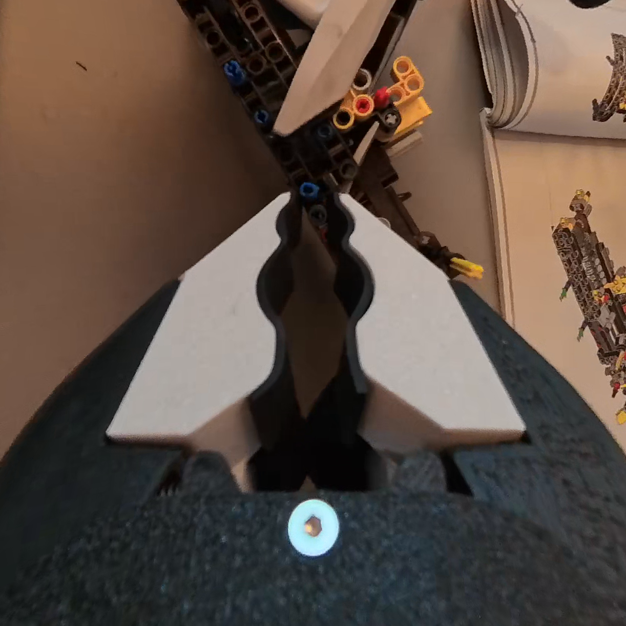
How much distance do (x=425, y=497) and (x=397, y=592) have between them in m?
0.011

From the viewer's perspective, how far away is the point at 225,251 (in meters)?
0.104

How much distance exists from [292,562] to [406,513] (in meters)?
0.015

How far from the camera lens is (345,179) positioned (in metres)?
0.138

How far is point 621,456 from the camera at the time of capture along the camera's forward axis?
0.065 m

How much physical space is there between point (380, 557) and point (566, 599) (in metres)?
0.020

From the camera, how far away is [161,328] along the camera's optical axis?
8.5 cm

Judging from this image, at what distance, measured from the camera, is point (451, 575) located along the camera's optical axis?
0.168 feet

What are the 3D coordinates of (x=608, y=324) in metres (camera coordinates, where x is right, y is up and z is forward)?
(0.211, -0.004, 0.297)

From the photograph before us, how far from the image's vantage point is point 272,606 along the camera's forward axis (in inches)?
1.96

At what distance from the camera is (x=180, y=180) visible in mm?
194

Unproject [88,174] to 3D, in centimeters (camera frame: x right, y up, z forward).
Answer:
(-10.3, 6.5, 18.1)

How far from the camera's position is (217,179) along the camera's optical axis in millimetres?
200

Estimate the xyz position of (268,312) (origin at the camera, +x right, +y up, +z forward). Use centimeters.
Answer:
(-1.0, 0.1, 8.9)

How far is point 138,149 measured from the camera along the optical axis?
0.612 feet
